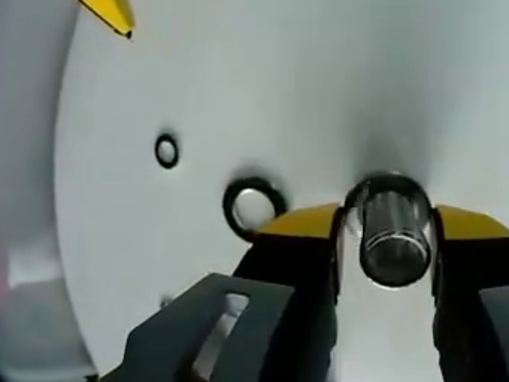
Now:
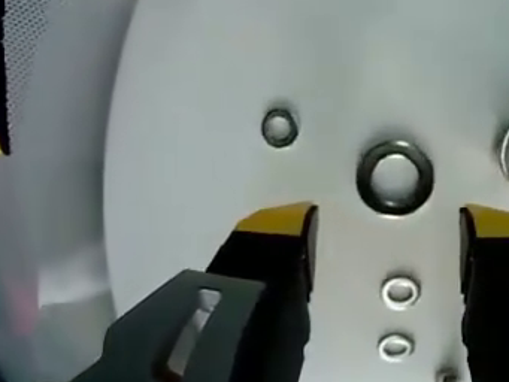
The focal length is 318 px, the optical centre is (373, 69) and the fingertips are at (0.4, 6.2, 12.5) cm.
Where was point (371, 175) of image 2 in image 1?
[232, 205]
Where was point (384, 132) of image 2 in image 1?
[247, 165]
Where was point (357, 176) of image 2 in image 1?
[223, 203]
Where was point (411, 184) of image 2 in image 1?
[267, 216]
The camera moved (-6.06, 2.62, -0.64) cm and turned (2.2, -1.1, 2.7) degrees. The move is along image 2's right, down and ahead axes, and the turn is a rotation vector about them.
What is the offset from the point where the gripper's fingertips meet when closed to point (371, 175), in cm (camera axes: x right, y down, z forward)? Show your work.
Same point in image 1: (232, 205)
Lens distortion: too large to triangulate
Estimated depth ≈ 14.0 cm
Right of the camera ≈ -0.1 cm
Down from the camera ≈ 4.9 cm
From the fingertips = (right, down, depth) - fingertips = (-0.1, 4.9, 14.0) - (0.4, 6.2, 12.5) = (-0.5, -1.3, 1.5) cm
Would closing now pinch that exact spot? maybe
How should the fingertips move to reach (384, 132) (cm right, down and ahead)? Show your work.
Same point in image 1: (247, 165)
Lens distortion: too large to triangulate
Estimated depth ≈ 14.5 cm
Right of the camera = (x - centre x) · depth / focal length = (384 - 373) · 14.5 / 318 = 0.5 cm
Down from the camera = (y - centre y) · depth / focal length = (132 - 69) · 14.5 / 318 = 2.9 cm
From the fingertips = (right, down, depth) - fingertips = (0.5, 2.9, 14.5) - (0.4, 6.2, 12.5) = (0.1, -3.3, 2.0) cm
Would closing now pinch that exact spot? no
